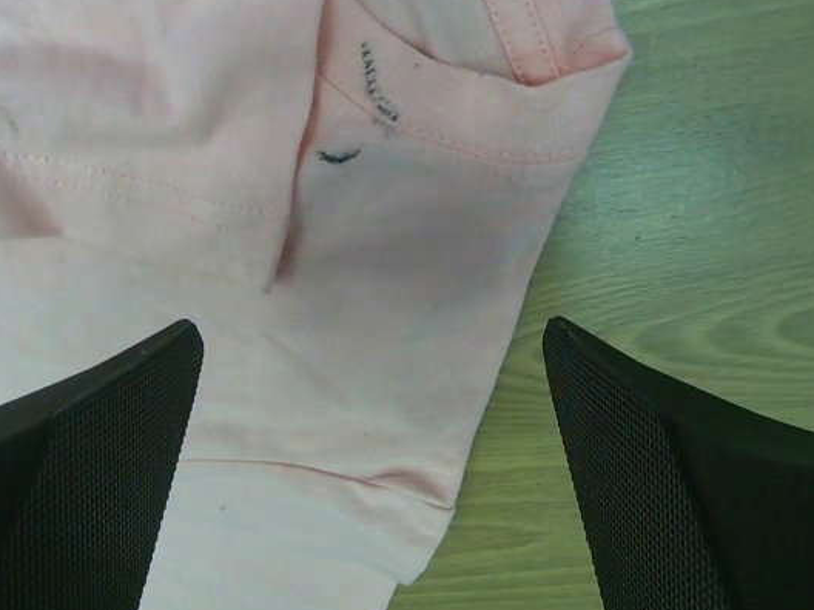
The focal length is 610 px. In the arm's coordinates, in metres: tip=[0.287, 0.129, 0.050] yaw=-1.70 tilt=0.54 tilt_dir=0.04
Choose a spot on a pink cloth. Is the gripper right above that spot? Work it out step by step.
Pink cloth: at (130, 90)
Where the gripper would land: (384, 278)
Gap right in the image ≈ -0.070 m
Gap up in the image ≈ 0.056 m
Image right, in the arm's axes = (cos(yaw), sin(yaw)) = (cos(-1.70), sin(-1.70)) = (-0.129, -0.992)
Image up, in the arm's axes = (-sin(yaw), cos(yaw)) = (0.992, -0.129)
Move = gap right × image right + gap up × image up = -0.070 × (-0.129, -0.992) + 0.056 × (0.992, -0.129) = (0.065, 0.062) m
Target = tip + move = (0.287, 0.129) + (0.065, 0.062) = (0.352, 0.191) m
Length of the move = √(0.065² + 0.062²) = 0.090 m
Lined up (within 0.02 m)? 0.090 ≥ 0.02, so no
